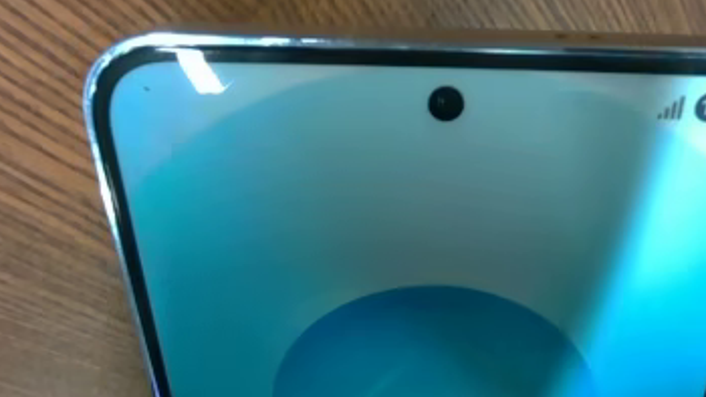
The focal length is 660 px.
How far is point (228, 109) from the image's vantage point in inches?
2.62

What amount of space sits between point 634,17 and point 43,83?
129 millimetres

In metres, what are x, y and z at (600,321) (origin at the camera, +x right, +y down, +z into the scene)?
(0.028, 0.014, 0.070)

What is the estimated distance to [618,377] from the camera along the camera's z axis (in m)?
0.073

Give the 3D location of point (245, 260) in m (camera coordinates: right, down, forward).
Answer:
(-0.012, 0.007, 0.073)

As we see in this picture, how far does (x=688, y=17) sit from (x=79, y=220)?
5.95 inches

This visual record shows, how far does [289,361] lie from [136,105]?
0.108ft

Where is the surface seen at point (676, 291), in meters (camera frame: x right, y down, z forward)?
(0.035, 0.010, 0.068)

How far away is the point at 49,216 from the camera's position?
14.3 cm

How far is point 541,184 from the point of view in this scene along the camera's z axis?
0.214ft

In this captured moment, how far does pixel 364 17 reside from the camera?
0.137 m

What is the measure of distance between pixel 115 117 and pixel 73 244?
0.296ft

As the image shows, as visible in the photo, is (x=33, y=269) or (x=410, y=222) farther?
(x=33, y=269)

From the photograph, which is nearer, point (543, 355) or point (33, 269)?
point (543, 355)

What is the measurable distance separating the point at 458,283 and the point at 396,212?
1.1 centimetres

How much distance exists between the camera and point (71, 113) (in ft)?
0.433

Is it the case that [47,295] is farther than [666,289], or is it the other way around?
[47,295]

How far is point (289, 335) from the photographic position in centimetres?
7.6

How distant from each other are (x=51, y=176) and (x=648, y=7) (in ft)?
0.454

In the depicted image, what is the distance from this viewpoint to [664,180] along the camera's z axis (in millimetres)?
63

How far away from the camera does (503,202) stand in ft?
0.218
